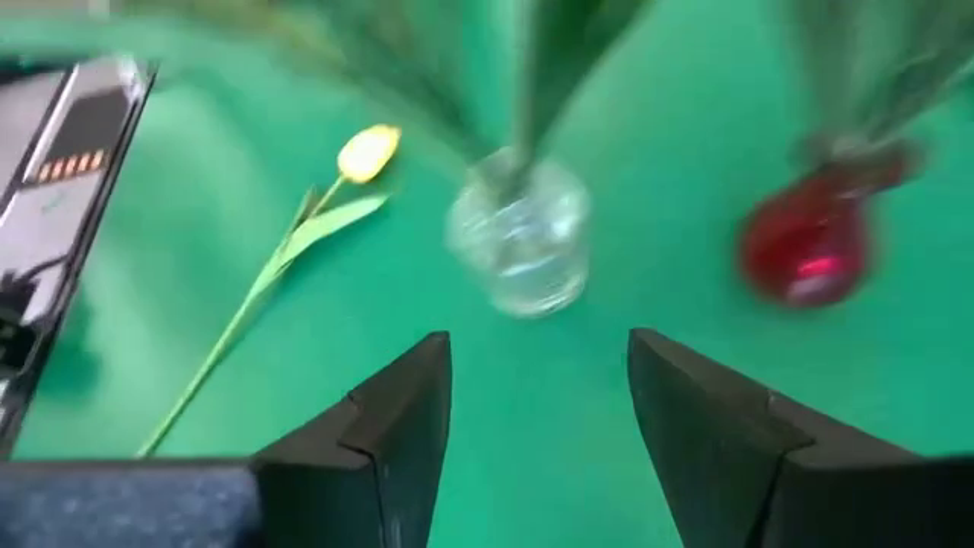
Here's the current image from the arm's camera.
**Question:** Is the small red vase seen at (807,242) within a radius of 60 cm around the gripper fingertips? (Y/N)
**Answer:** Y.

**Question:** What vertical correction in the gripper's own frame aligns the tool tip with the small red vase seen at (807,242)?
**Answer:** Down: 2.2 cm.

